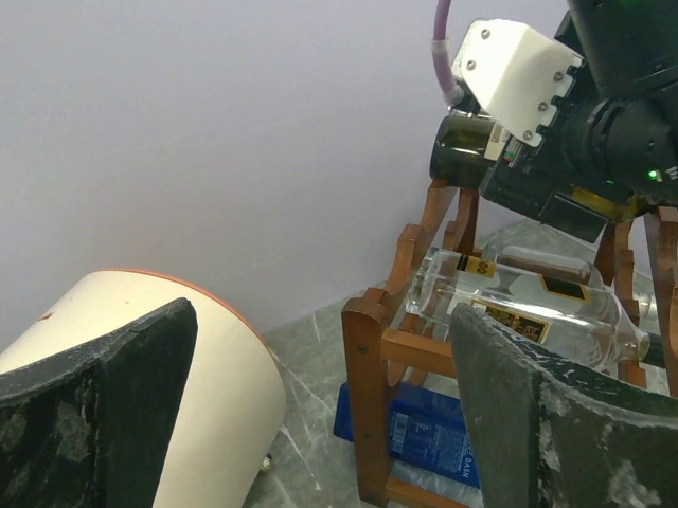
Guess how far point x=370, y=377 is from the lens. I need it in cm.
~34.7 cm.

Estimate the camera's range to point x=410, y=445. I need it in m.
~0.446 m.

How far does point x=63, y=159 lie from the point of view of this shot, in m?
~0.456 m.

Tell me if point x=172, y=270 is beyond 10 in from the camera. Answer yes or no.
Yes.

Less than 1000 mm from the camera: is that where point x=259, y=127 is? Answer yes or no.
Yes.

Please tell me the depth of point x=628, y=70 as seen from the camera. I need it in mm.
~207 mm.

